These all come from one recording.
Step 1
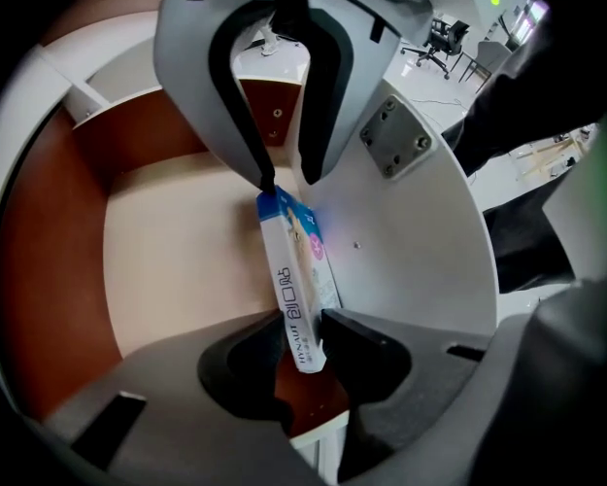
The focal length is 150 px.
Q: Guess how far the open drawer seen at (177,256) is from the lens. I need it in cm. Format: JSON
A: {"result_cm": 11.8}
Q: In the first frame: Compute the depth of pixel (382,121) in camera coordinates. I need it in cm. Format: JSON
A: {"result_cm": 5.9}
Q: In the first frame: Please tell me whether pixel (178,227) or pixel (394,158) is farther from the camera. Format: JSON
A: {"result": "pixel (178,227)"}
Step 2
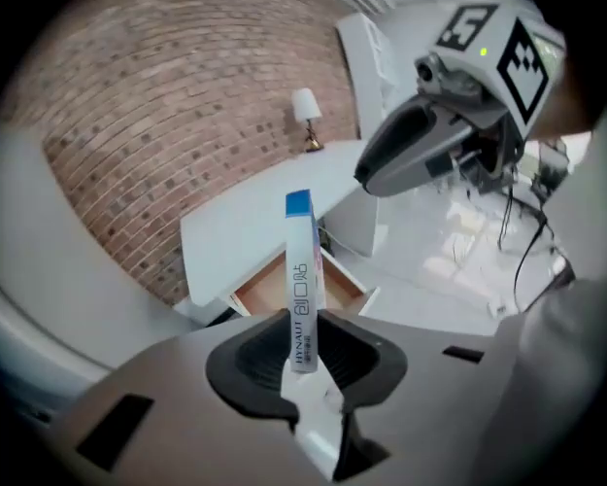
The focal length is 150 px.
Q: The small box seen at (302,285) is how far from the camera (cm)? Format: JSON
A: {"result_cm": 10.2}
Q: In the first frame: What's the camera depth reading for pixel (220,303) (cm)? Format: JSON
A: {"result_cm": 12.2}
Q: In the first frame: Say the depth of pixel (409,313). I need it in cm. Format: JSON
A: {"result_cm": 7.9}
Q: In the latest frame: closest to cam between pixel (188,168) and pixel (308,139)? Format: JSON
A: {"result": "pixel (188,168)"}
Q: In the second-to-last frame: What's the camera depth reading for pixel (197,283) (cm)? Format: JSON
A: {"result_cm": 12.0}
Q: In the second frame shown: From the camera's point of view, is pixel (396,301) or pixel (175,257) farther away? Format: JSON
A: {"result": "pixel (396,301)"}
